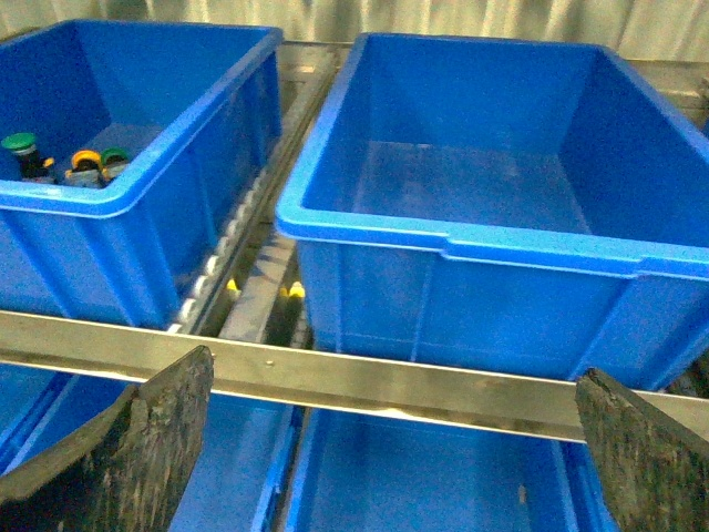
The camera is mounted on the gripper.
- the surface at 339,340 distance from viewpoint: 39.8 cm
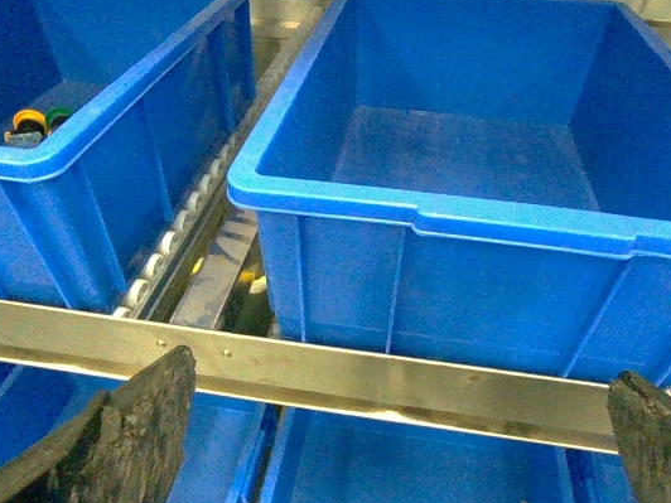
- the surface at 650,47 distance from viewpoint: 50.2 cm
